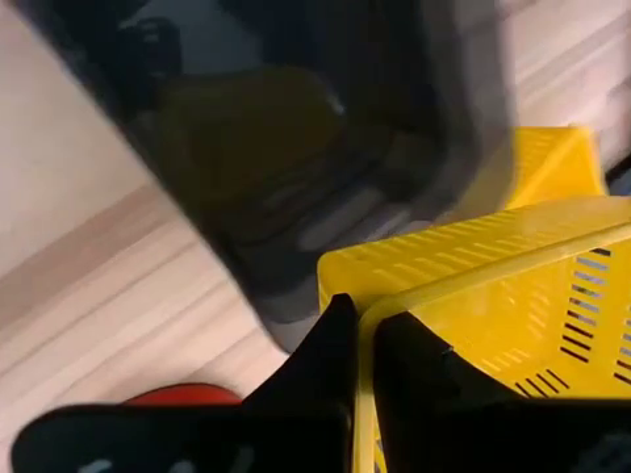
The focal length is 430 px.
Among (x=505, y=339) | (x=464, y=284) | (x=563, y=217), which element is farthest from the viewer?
(x=505, y=339)

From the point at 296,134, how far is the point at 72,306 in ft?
0.56

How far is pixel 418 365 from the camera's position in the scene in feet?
0.23

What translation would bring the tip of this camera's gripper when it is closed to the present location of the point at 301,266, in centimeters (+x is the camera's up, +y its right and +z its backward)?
(0.4, -2.0, -11.8)

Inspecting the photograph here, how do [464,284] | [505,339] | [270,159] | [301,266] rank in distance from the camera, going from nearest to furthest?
1. [464,284]
2. [505,339]
3. [301,266]
4. [270,159]

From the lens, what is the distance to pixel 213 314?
1.009 feet

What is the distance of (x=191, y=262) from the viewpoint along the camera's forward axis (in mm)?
280

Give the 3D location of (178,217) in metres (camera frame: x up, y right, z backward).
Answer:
(0.012, -0.084, -0.262)

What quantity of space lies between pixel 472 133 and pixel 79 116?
0.639ft

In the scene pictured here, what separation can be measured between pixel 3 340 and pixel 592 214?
29.8 centimetres

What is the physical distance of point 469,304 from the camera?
0.603ft

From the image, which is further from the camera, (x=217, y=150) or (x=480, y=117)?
(x=217, y=150)

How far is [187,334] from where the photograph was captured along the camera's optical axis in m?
0.30

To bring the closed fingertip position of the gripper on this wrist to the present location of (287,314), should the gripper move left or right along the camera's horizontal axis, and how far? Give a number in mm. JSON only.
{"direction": "left", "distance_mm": 26}

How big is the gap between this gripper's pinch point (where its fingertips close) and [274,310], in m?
0.09

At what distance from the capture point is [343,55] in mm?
245

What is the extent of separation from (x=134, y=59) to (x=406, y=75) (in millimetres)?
135

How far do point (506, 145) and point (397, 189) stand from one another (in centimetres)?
6.3

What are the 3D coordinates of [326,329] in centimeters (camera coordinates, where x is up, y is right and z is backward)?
(-1.8, 0.2, -8.5)

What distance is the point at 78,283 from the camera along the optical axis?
25.0 cm

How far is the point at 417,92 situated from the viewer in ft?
0.73

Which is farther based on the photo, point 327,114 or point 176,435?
point 327,114

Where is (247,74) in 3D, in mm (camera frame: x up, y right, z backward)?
(90, -37, -236)

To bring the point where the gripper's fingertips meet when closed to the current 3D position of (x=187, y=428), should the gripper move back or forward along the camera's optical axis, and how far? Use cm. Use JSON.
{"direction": "back", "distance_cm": 7.4}

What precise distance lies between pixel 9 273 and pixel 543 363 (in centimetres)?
28.1

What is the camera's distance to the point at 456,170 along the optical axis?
22.3cm
